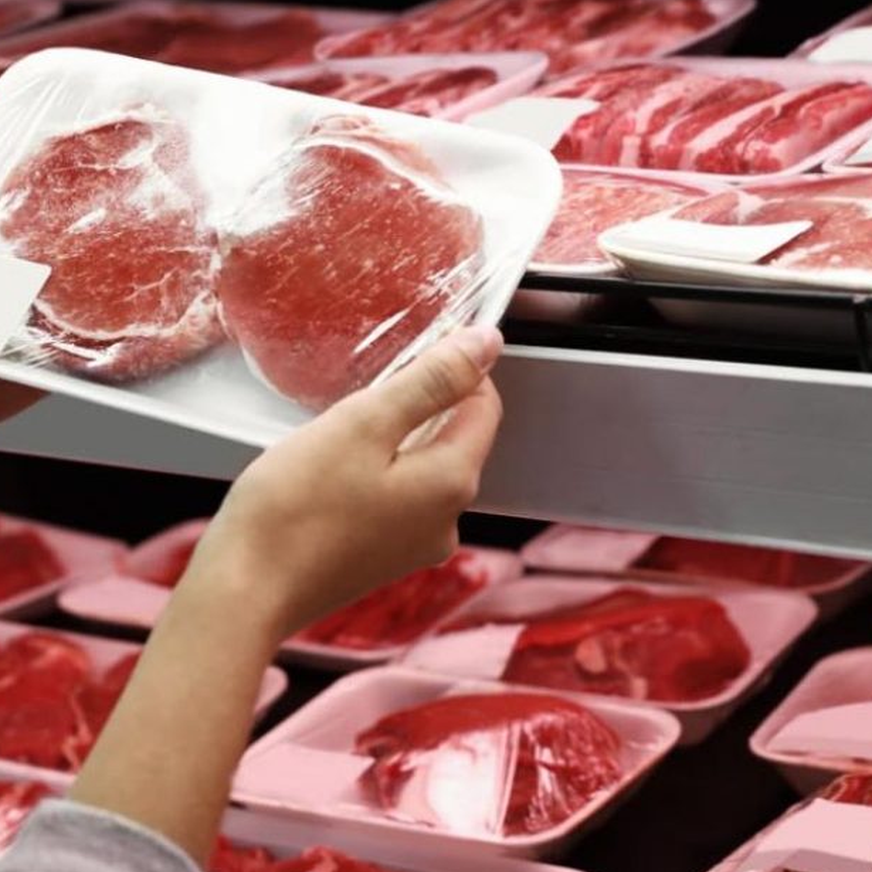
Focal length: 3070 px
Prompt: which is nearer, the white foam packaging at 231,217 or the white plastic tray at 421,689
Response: the white foam packaging

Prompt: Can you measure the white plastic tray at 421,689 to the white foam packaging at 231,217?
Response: 16.4 in

